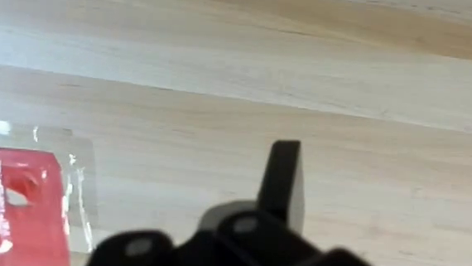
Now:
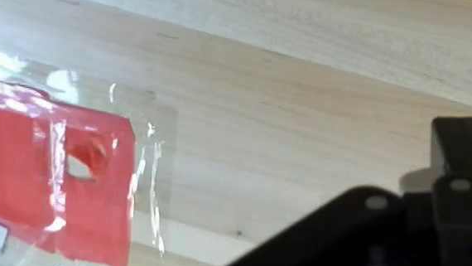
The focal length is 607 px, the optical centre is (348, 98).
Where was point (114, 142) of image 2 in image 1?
[44, 173]
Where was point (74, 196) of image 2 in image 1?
[16, 221]
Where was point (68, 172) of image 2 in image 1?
[8, 202]
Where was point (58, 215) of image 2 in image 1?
[5, 239]
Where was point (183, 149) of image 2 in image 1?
[101, 171]
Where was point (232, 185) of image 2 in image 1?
[145, 194]
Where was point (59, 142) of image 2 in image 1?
out of view
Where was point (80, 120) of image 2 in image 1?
[12, 159]
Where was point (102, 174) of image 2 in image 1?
[37, 200]
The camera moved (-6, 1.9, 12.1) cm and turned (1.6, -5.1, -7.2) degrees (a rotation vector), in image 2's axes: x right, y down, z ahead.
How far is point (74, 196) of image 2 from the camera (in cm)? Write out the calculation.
In image 1: (16, 221)
Lens distortion: small
With the camera's turn undone = (16, 221) rotated by (-1.6, 5.1, 7.2) degrees = (68, 195)
Disparity in x = 68 − 74 = -6 px, too small to triangulate
Estimated depth ≈ 47.3 cm
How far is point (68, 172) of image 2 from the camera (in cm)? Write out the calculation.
In image 1: (8, 202)
Lens distortion: small
With the camera's turn undone = (8, 202) rotated by (-1.6, 5.1, 7.2) degrees = (64, 176)
Disparity in x = 64 − 68 = -4 px, too small to triangulate
Estimated depth ≈ 46.3 cm
